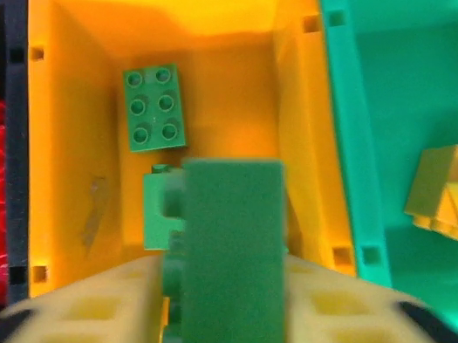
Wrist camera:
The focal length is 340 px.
Pick the orange-yellow bin @ (235, 17) as your reference: is the green brick @ (153, 100) to the left or to the right in the frame?
1: right
2: left
2
At a 2 centimeters opening, is the green brick @ (153, 100) narrow enough for the gripper fingers?
1: Yes
2: No
2
